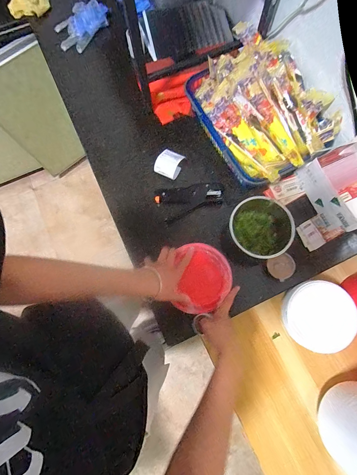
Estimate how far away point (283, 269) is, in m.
0.57
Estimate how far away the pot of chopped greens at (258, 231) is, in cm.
58.7
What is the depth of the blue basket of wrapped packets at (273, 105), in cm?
61.1
